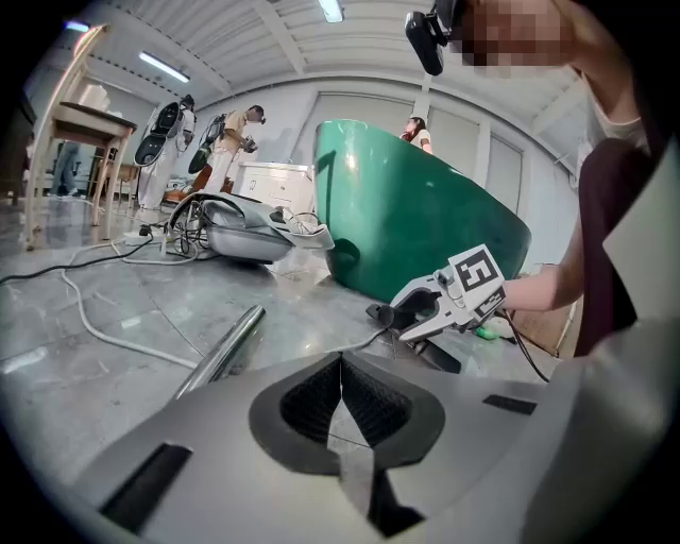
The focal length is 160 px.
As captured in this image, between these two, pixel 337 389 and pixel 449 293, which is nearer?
pixel 337 389

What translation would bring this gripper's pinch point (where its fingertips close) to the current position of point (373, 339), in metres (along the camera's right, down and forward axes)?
(0.070, 0.096, 0.232)

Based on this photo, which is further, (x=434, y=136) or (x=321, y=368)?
(x=434, y=136)

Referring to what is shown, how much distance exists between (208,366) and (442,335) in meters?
0.63

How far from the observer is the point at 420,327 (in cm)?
23.8

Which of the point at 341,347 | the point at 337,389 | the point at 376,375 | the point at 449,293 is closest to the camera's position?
the point at 376,375

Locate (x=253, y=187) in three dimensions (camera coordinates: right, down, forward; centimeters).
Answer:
(-99.4, -100.4, 161.4)

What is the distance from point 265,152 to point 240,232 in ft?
8.80

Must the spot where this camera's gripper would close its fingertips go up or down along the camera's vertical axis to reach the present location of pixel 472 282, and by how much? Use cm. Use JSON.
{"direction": "up", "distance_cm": 4.1}

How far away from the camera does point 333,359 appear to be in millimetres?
97

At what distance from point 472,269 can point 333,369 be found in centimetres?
23.1

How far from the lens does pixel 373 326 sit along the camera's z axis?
1.325ft

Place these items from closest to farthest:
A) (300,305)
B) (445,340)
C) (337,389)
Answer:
(337,389) < (300,305) < (445,340)

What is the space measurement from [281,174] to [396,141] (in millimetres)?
1500

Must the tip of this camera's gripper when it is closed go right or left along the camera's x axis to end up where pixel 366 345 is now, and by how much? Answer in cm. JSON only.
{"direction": "right", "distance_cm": 4.8}

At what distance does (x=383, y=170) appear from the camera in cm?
46.6

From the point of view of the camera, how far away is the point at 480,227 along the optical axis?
1.514ft

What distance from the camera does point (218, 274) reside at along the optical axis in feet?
1.29

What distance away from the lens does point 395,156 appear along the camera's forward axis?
444mm

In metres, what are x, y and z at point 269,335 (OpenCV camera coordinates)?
(-0.119, 0.106, 0.252)

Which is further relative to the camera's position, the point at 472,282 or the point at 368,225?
the point at 368,225

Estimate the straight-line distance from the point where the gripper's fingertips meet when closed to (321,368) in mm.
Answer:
31

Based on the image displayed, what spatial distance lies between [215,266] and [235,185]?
6.171ft

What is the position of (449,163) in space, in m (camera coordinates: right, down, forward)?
(1.488, -1.481, 1.643)

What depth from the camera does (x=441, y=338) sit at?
1.500 ft

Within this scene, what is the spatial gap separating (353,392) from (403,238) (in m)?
0.52

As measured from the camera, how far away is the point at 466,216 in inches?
18.07
